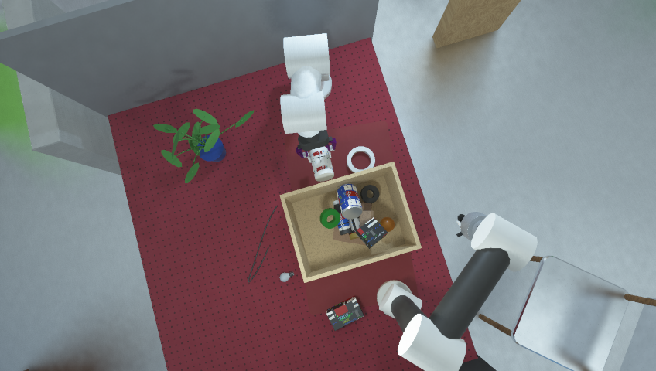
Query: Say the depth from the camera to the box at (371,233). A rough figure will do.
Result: 1.4 m.
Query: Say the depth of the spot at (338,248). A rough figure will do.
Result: 1.5 m.
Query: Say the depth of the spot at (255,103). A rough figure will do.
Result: 1.6 m.
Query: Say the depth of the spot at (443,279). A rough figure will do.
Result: 1.5 m.
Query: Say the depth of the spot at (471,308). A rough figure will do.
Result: 0.9 m.
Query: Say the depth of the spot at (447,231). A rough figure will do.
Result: 2.3 m.
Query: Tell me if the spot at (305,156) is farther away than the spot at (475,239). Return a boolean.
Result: True
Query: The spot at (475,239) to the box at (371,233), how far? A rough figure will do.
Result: 0.4 m.
